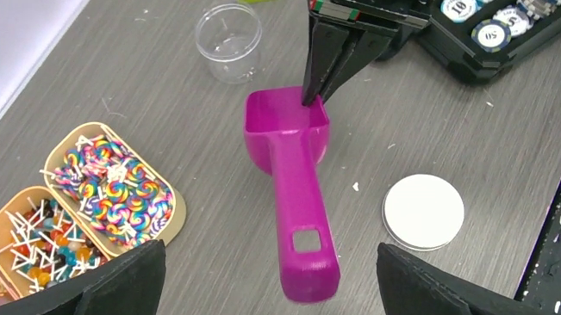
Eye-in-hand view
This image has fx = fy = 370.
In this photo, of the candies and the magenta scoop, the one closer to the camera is the magenta scoop.
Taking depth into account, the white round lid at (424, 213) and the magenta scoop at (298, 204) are 0.276 m apart.
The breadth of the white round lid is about 0.084 m.
